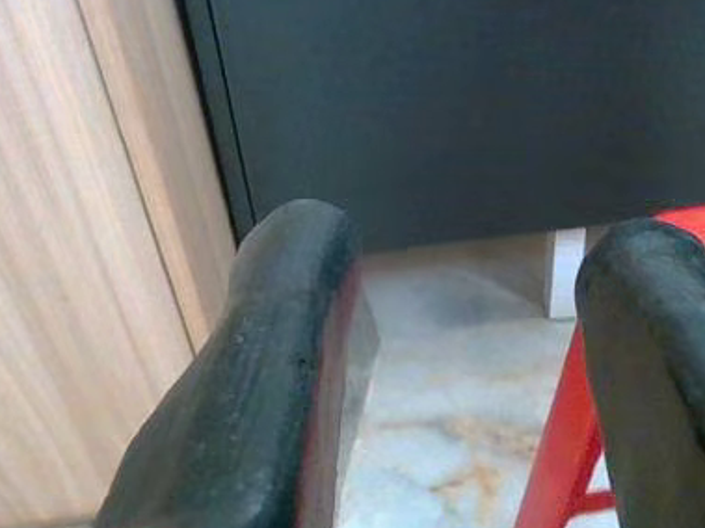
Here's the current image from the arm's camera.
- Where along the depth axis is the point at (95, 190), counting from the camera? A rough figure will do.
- 491 mm
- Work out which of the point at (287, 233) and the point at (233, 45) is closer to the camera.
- the point at (287, 233)
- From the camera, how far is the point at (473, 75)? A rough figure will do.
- 632 mm
